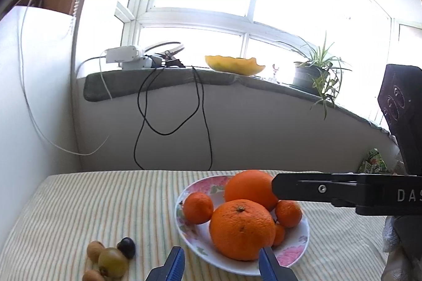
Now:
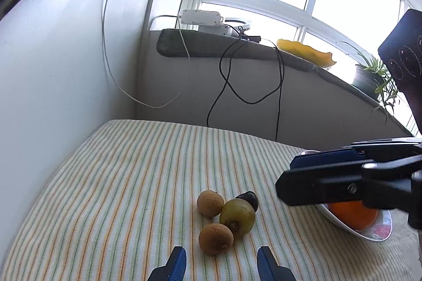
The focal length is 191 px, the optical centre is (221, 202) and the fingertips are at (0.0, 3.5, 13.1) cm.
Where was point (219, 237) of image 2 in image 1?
out of view
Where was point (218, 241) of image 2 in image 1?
out of view
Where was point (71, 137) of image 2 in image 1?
[16, 200]
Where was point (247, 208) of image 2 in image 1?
[118, 255]
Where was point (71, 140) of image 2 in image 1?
[17, 202]
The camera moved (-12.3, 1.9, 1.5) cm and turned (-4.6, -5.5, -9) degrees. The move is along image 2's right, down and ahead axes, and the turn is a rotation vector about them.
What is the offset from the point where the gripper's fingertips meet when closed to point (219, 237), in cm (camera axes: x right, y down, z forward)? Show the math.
Match in image 1: out of view, so can't triangulate
Estimated depth ≈ 14.5 cm
Right of the camera ≈ -0.2 cm
Down from the camera ≈ 2.8 cm
Offset = (right, down, depth) - fingertips = (-0.2, 2.8, 14.5) - (0.0, 3.5, 13.1) = (-0.2, -0.7, 1.4) cm
Between the fingers? no
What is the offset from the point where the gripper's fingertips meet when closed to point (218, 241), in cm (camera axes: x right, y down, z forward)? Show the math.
Match in image 1: out of view, so can't triangulate
Estimated depth ≈ 14.5 cm
Right of the camera = (x - centre x) · depth / focal length = (218 - 221) · 14.5 / 191 = -0.2 cm
Down from the camera = (y - centre y) · depth / focal length = (241 - 202) · 14.5 / 191 = 3.0 cm
Offset = (right, down, depth) - fingertips = (-0.2, 3.0, 14.5) - (0.0, 3.5, 13.1) = (-0.2, -0.5, 1.4) cm
Between the fingers? no
